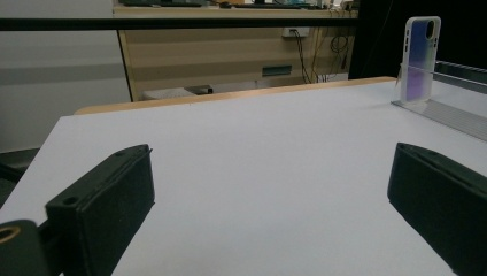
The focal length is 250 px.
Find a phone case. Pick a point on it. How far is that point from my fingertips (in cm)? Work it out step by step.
Where the fingertips would meet: at (265, 154), depth ≈ 11.4 cm
Phone case: at (422, 33), depth ≈ 42.5 cm
Ahead = object depth − fingertip depth = 42.5 − 11.4 = 31.1 cm
Right of the fingertips ≈ 29.6 cm
Down from the fingertips ≈ -18.6 cm
Total distance = √(ahead² + right² + down²) = √(31.1² + 29.6² + (-18.6)²) = 46.8 cm
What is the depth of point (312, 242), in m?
0.195
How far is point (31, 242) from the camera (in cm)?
5.0
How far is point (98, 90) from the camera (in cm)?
131.2
